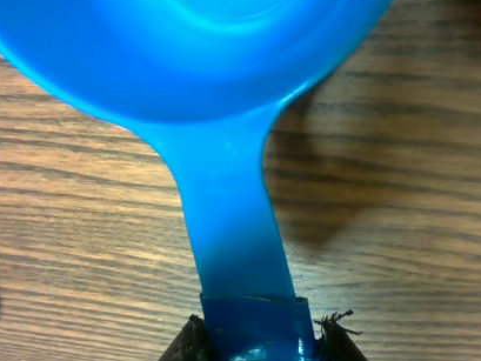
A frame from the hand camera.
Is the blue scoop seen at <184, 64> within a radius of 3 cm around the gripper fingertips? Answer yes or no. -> No.
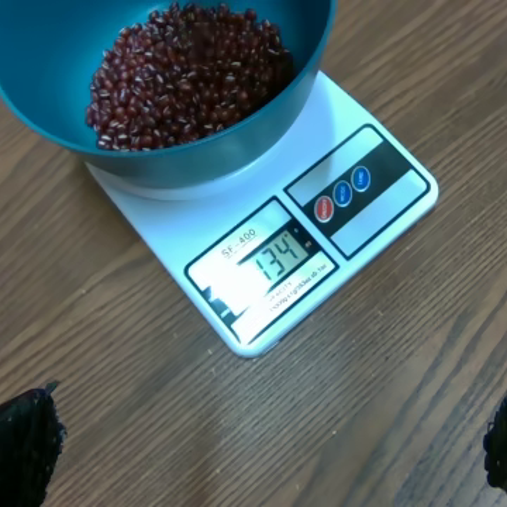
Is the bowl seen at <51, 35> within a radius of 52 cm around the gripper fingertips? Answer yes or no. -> Yes.
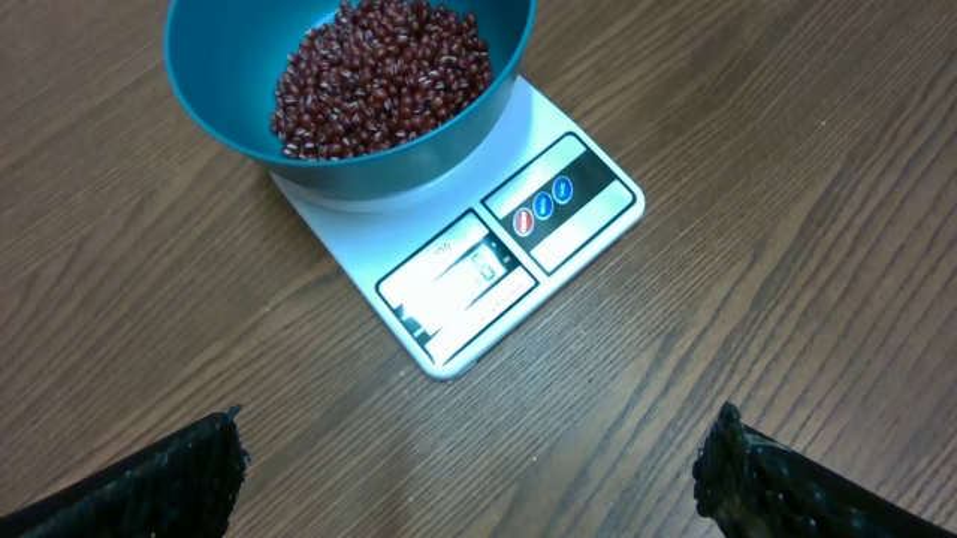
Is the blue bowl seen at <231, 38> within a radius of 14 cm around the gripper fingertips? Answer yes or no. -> No.
